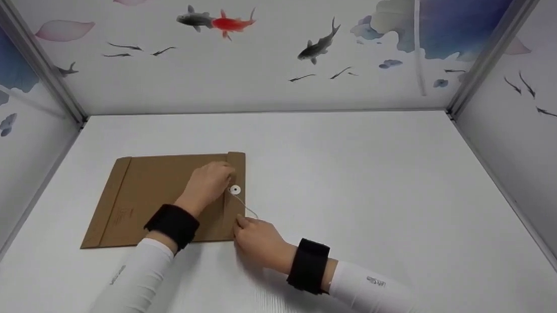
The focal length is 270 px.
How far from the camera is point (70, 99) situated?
0.79m

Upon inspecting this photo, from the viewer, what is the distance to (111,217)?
0.58 metres

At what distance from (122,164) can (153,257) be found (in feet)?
1.23

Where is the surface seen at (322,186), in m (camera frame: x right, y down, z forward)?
(0.107, 0.073, 0.656)

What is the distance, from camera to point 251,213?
0.61 meters

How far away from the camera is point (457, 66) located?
0.79 m

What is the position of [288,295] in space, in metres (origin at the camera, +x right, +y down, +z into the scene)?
(0.018, 0.256, 0.497)

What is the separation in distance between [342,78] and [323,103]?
0.10 metres

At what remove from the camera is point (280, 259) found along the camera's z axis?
444 mm

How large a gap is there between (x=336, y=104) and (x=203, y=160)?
459 mm

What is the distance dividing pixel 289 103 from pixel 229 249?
0.48 m

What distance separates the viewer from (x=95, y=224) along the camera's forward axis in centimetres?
57.9

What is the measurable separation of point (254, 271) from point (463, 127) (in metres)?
0.80

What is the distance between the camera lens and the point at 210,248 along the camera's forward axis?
21.86 inches

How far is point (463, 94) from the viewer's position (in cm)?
84.0

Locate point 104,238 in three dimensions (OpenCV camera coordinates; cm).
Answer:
(-36.1, 16.9, 55.6)

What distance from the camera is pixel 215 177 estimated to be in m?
0.54
